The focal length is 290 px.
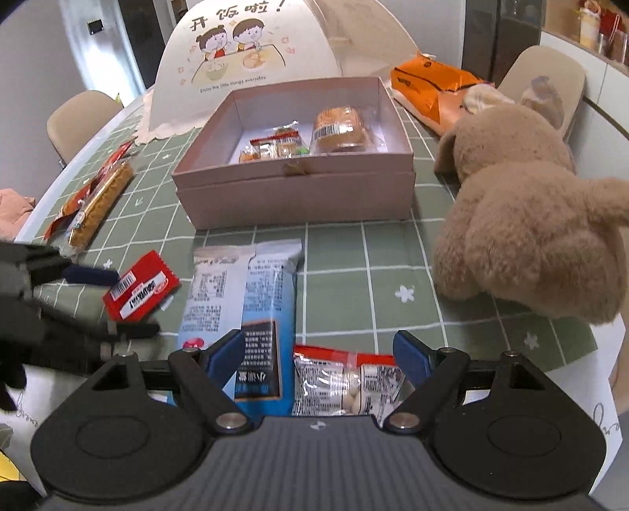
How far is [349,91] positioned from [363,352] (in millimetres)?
314

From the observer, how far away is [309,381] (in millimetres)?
171

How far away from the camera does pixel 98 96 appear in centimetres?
82.8

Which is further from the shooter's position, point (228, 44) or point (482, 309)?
point (228, 44)

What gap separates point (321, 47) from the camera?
1.210 feet

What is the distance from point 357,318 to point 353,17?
632mm

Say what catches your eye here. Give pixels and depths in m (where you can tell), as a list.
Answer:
- long blue bag (244, 314): 0.190 m
- green checked table (346, 256): 0.231 m
- plush toy (530, 235): 0.105 m
- pink box (295, 184): 0.223 m
- clear-and-red packet (348, 383)
- wafer packs (98, 200): 0.293 m

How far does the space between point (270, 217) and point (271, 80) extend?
293 mm

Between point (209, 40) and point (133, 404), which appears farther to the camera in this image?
point (209, 40)

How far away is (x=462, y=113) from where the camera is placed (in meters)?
0.291

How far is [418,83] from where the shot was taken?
0.342 meters

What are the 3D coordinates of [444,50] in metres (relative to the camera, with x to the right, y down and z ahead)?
(0.865, -1.478, 1.483)

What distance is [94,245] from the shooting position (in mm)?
280

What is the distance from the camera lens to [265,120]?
36.3cm

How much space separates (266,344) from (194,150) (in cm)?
19.9

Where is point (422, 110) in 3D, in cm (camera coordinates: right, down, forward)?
(13.6, -20.5, 33.3)

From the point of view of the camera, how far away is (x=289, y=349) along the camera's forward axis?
0.179 metres

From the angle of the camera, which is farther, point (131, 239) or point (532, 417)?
point (131, 239)
